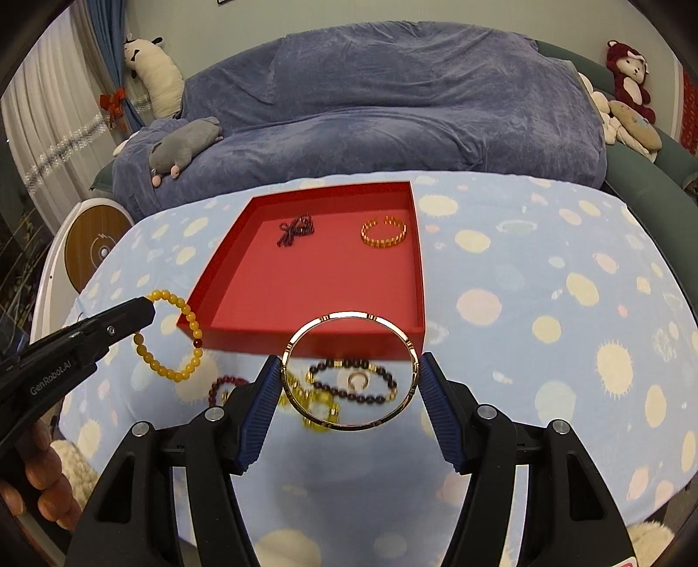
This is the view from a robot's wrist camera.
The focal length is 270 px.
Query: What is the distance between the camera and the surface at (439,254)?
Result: Approximately 0.310 m.
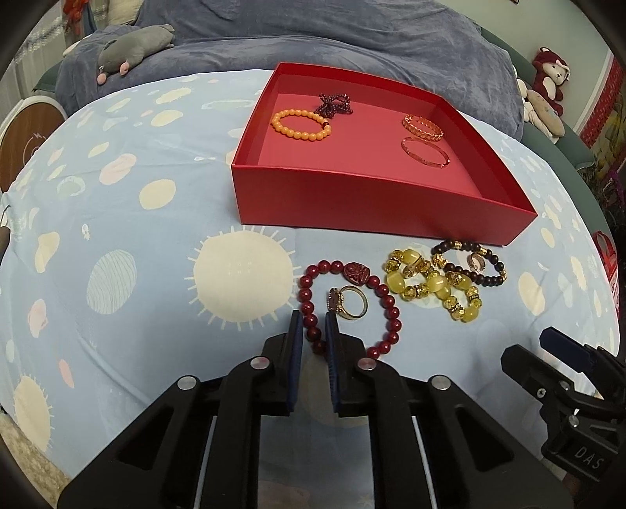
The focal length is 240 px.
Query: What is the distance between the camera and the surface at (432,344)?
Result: Approximately 0.127 m.
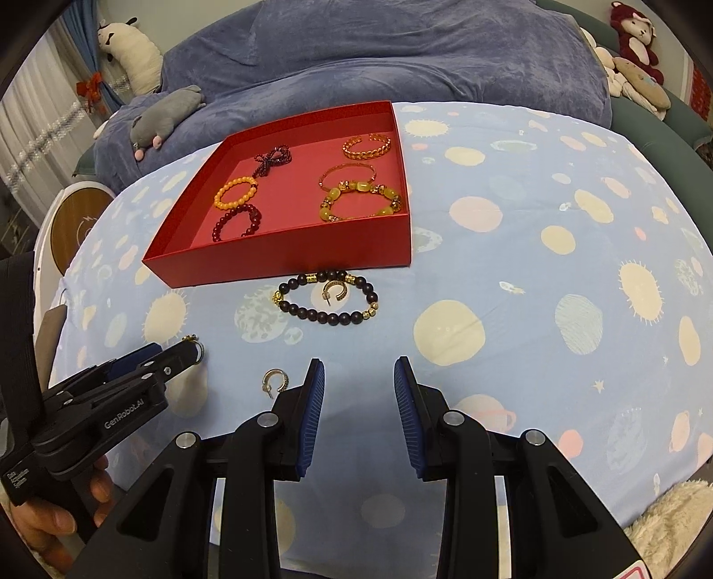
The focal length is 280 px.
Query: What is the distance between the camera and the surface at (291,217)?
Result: Approximately 0.256 m.
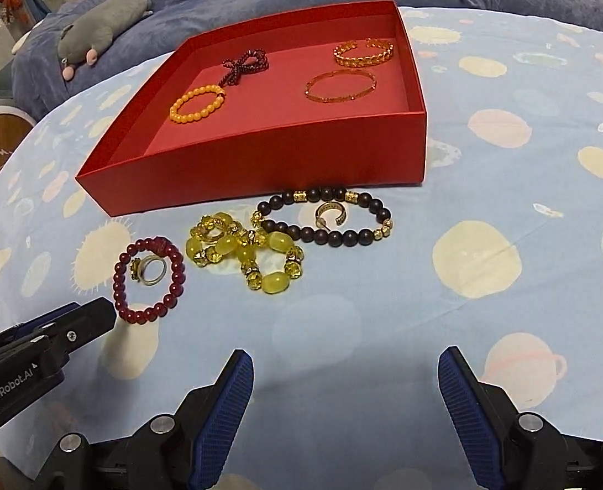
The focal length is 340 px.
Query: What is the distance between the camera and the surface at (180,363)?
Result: Approximately 0.164 m.
